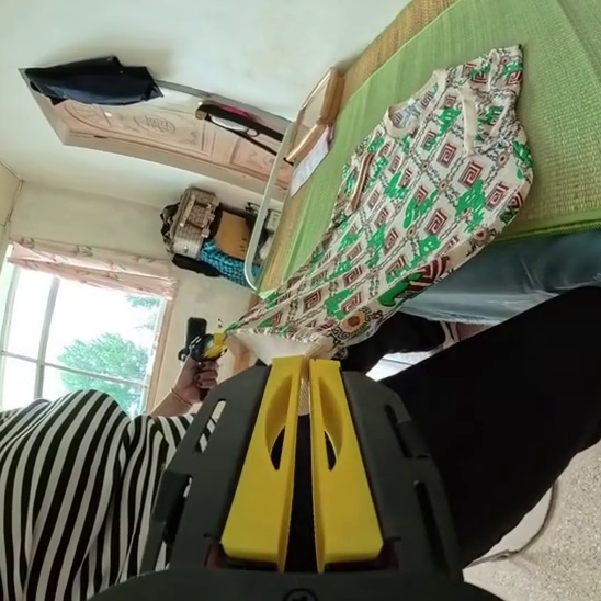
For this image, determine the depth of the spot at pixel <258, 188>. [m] around 2.497 metres
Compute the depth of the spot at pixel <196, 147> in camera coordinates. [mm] around 2114 millimetres
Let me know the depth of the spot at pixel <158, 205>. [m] around 3.020 metres
